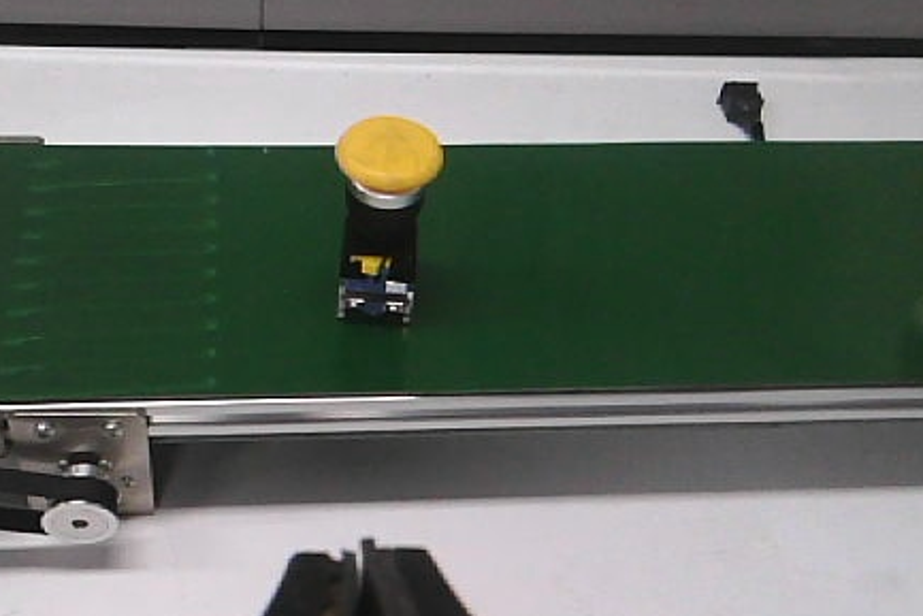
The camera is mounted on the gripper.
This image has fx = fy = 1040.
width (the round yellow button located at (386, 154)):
3.7 centimeters
